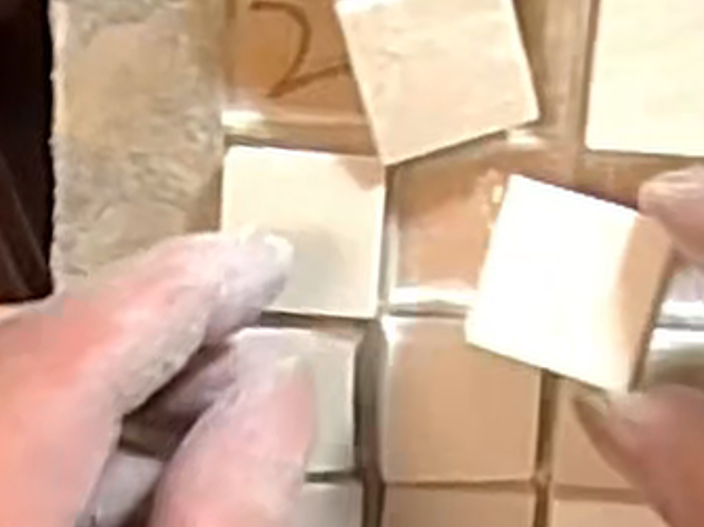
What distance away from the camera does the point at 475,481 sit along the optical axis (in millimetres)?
257

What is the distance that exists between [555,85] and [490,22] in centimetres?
2.0

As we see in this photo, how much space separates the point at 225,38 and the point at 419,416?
0.220 feet

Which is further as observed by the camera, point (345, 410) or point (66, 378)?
point (345, 410)

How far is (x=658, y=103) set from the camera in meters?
0.238

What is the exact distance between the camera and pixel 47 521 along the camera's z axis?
18.0 cm

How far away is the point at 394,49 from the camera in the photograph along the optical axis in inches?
9.06

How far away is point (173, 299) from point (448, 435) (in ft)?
0.226

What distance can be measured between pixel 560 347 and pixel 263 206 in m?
0.052

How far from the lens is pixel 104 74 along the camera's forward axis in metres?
0.244

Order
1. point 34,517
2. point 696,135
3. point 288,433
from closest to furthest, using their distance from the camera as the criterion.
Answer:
point 34,517
point 288,433
point 696,135

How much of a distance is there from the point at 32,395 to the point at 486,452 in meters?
0.094

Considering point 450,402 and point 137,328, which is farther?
point 450,402

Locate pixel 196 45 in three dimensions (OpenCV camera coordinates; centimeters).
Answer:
(-2.4, -3.4, 24.3)

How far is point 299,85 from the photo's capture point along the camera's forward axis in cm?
24.8

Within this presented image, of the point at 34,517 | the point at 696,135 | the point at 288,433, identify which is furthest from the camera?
the point at 696,135

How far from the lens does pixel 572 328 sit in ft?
0.729

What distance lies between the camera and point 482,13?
0.230 meters

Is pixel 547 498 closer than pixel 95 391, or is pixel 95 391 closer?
pixel 95 391

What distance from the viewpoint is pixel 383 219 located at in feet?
0.824

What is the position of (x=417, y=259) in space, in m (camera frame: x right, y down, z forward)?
(0.011, -0.001, 0.256)

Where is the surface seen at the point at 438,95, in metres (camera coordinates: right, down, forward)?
(0.013, -0.025, 0.233)
